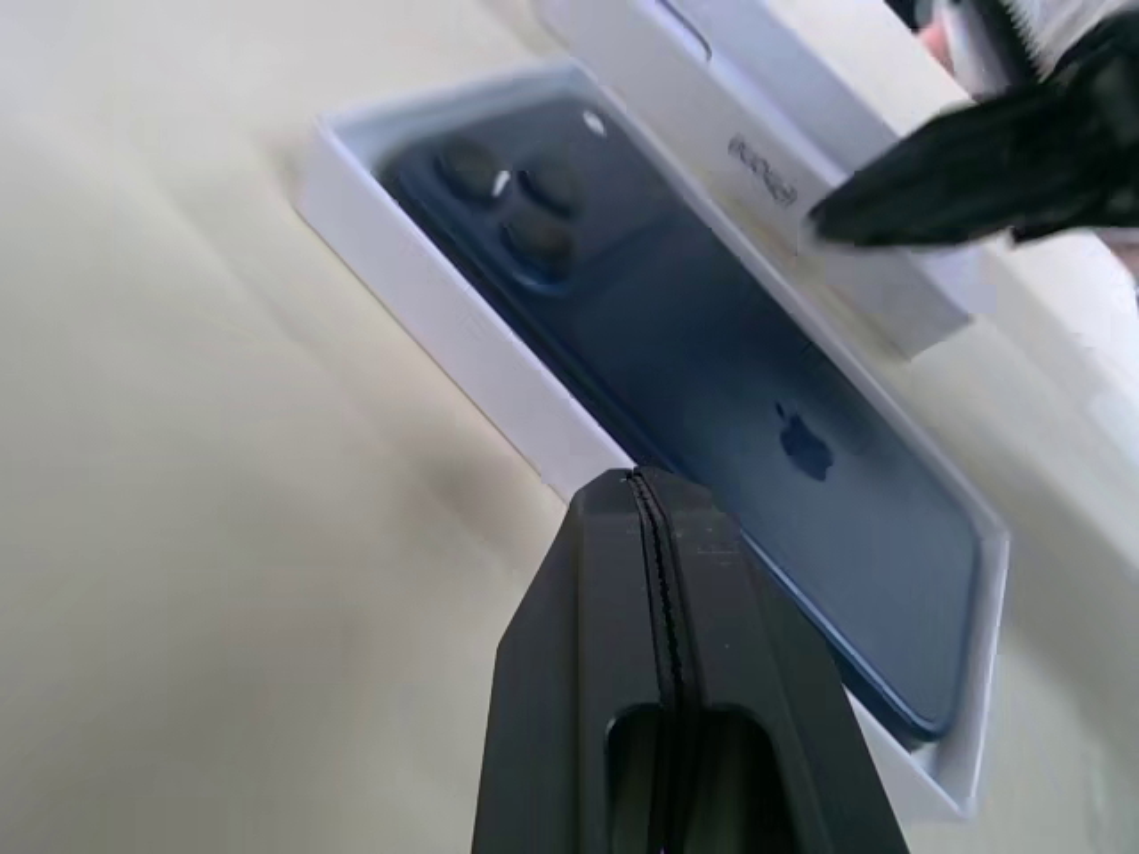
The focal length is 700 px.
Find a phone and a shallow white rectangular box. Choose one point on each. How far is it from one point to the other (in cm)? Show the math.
Phone: pixel (540, 196), depth ≈ 14.4 cm
Shallow white rectangular box: pixel (931, 783), depth ≈ 12.3 cm
Gap in the image plane ≈ 13.2 cm
Depth gap = 14.4 - 12.3 = 2.1 cm
Distance = √(gap in the image plane² + depth gap²) = √(13.2² + 2.1²) = 13.4 cm
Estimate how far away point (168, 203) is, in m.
0.12
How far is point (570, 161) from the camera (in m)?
0.16
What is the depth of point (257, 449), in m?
0.11
